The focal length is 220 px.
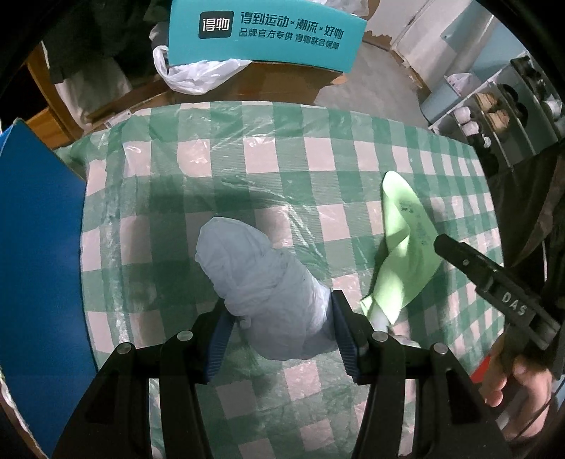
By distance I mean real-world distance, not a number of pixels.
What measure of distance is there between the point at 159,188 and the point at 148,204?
0.016 metres

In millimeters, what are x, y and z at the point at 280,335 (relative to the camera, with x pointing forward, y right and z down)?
(88, 0, 43)

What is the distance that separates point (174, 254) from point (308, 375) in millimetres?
152

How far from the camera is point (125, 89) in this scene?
1.345 feet

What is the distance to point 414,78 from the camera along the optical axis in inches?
39.88

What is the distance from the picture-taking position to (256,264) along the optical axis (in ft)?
0.300

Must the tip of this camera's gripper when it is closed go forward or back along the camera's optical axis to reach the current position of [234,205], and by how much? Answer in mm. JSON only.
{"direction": "forward", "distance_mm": 42}

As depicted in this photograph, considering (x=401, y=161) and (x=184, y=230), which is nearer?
(x=184, y=230)

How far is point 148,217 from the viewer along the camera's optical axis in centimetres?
14.2

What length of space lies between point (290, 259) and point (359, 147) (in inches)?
7.02

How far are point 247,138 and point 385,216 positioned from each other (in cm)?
16.4

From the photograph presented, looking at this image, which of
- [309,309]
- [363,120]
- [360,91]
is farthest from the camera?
[360,91]

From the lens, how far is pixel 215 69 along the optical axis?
0.260 m

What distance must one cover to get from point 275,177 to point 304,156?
38 mm

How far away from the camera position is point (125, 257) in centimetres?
12.9

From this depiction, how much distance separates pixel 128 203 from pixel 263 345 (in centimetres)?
14.2

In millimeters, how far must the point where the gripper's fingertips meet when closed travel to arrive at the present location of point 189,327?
76

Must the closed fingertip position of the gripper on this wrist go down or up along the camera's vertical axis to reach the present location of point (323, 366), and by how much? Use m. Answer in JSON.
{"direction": "down", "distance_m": 0.082}

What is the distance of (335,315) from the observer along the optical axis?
10.0 centimetres

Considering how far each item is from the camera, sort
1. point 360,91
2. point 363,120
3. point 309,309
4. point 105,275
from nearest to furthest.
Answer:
1. point 309,309
2. point 105,275
3. point 363,120
4. point 360,91

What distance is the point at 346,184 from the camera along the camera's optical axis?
0.683 ft

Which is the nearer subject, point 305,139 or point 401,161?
point 305,139

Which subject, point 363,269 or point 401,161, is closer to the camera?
point 363,269

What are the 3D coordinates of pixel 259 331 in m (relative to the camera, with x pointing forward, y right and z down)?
(0.089, -0.010, 0.041)

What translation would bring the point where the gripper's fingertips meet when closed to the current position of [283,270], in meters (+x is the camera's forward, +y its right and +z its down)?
(-0.036, 0.001, -0.021)

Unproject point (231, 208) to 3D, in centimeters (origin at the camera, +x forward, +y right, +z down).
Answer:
(17.2, -4.0, -2.4)

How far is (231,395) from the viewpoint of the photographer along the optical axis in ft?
0.455
